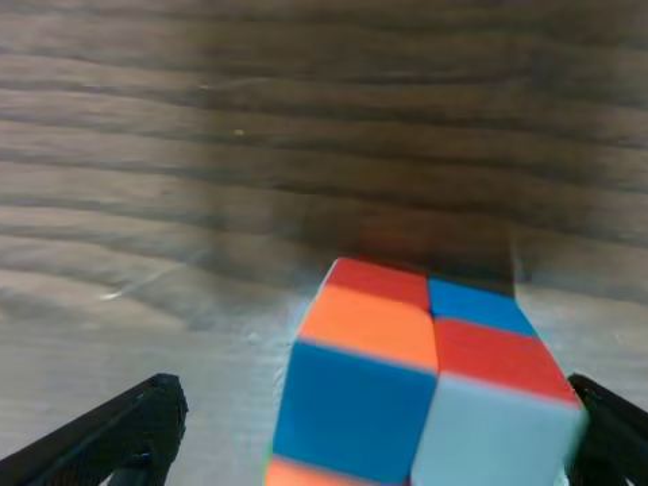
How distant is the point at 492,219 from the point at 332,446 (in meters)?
0.069

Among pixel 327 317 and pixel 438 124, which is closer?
pixel 327 317

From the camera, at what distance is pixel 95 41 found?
0.395 ft

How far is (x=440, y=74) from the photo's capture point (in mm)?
105

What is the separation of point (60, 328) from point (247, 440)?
0.225ft

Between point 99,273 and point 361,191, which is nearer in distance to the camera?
point 361,191

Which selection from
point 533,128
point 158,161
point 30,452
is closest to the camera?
point 30,452

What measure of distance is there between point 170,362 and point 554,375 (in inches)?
4.31

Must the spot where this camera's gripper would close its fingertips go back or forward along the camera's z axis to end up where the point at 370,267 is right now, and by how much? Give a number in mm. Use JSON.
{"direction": "forward", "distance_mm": 21}

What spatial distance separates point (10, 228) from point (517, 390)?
5.75 inches

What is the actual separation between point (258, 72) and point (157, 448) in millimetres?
89

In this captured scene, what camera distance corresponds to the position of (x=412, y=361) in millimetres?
71

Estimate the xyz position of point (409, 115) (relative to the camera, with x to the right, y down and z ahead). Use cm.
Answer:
(2.2, -3.2, 10.9)

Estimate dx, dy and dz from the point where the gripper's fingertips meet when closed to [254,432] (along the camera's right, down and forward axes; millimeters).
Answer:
(-29, 25, 44)

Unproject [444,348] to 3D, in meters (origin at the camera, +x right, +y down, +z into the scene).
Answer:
(0.022, 0.019, 0.077)

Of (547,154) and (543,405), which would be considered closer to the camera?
(543,405)

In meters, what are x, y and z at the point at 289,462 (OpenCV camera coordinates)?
(-0.006, 0.038, 0.077)

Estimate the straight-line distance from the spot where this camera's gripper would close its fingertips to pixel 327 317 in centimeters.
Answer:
2.6

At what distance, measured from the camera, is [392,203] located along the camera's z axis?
11.4 cm

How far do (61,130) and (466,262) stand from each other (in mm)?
118

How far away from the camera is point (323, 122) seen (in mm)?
113

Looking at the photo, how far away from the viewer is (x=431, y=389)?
6.9cm

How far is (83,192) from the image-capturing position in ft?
0.431

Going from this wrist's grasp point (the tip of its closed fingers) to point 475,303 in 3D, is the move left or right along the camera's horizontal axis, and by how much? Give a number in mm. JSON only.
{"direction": "right", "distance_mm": 30}

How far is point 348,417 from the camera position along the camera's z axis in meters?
0.073

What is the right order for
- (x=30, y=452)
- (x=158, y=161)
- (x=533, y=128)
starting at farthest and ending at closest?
(x=158, y=161) → (x=533, y=128) → (x=30, y=452)

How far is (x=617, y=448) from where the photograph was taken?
0.070 meters
